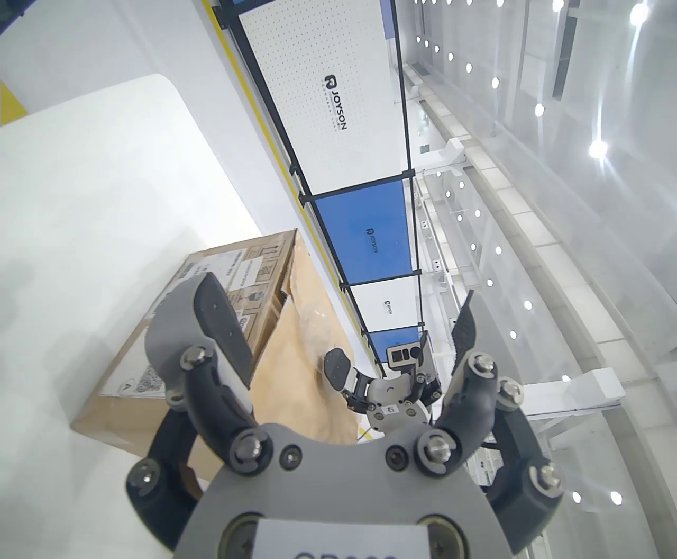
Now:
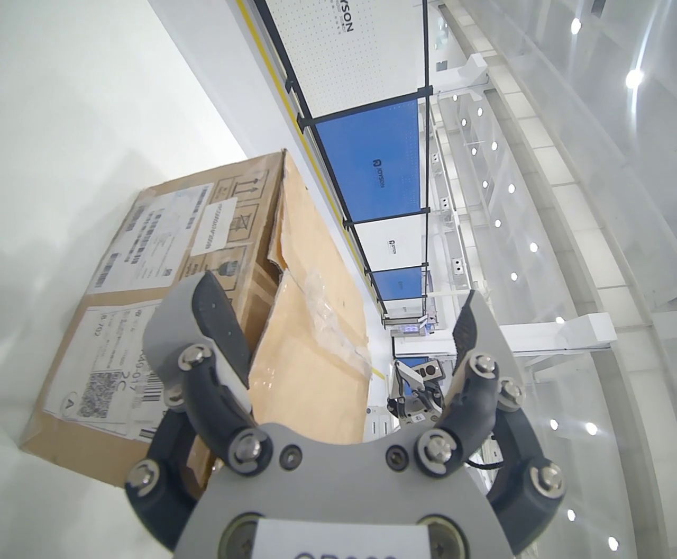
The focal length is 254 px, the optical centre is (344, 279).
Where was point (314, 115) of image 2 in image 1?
[314, 193]
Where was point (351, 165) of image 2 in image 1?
[347, 233]
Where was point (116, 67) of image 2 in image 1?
[180, 172]
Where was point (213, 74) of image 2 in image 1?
[231, 162]
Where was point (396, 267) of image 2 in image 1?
[393, 327]
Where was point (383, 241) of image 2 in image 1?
[378, 301]
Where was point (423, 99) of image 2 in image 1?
[407, 179]
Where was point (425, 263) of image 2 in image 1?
[421, 323]
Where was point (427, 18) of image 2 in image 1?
[406, 114]
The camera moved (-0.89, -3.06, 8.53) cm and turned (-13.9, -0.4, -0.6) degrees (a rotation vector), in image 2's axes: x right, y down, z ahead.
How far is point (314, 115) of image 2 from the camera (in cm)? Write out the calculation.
In image 1: (314, 193)
Lens distortion: small
With the camera's turn undone = (314, 193) rotated by (13.9, 0.4, 0.6) degrees = (314, 116)
Disparity in y = 116 - 115 = 1 px, too small to triangulate
Depth ≈ 219.8 cm
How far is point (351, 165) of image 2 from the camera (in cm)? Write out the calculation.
In image 1: (347, 233)
Lens distortion: small
With the camera's turn undone = (347, 233) rotated by (13.9, 0.4, 0.6) degrees = (350, 165)
Disparity in x = 350 - 351 = -1 px, too small to triangulate
Depth ≈ 265.6 cm
